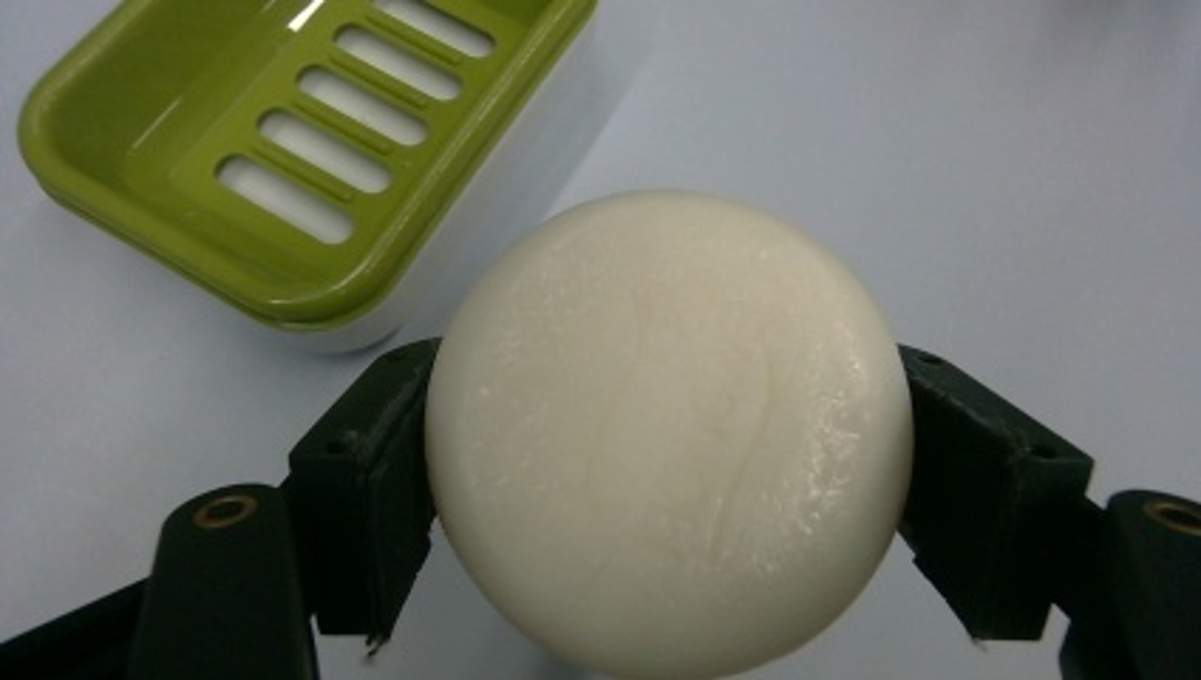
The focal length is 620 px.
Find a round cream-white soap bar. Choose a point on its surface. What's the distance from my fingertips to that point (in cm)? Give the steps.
Where the fingertips would meet: pixel (653, 381), depth ≈ 11.4 cm
Round cream-white soap bar: pixel (669, 426), depth ≈ 7.4 cm
Forward = object depth - fingertip depth = 7.4 - 11.4 = -4.0 cm
Right of the fingertips ≈ -0.1 cm
Down from the fingertips ≈ 0.3 cm
Total distance = sqrt(forward^2 + right^2 + down^2) = sqrt((-4.0)^2 + (-0.1)^2 + 0.3^2) = 4.0 cm
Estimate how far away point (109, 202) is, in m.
0.131
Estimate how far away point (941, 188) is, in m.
0.194
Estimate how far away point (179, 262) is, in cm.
13.0
